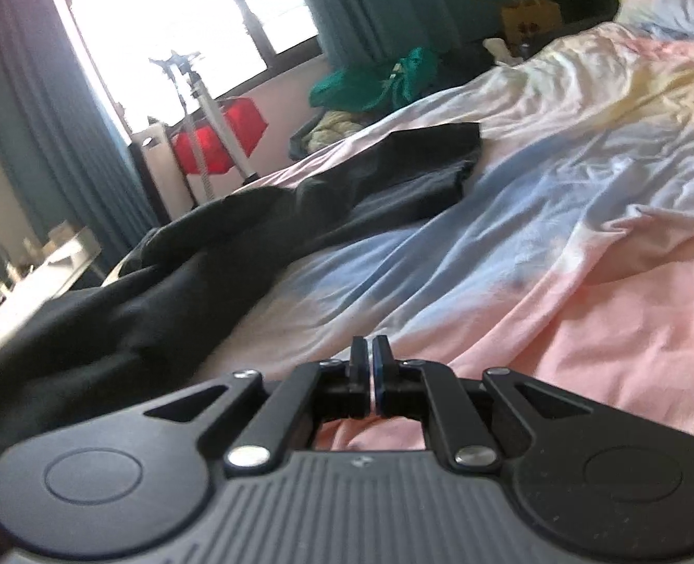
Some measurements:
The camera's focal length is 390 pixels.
**Along the viewing direction, how far away is the dark garment at (233, 237)? (Unit: metres)**
About 0.41 metres from the camera.

**Along the viewing direction, how far away is pixel (470, 357)? (Unit: metres)**
About 0.20 metres from the camera.

**Along the viewing direction, how far away is pixel (197, 112)? (Unit: metres)**
About 1.27 metres from the camera.

**Along the viewing direction, how far away is the bed at (592, 243)? (Unit: metres)**
About 0.22 metres from the camera.

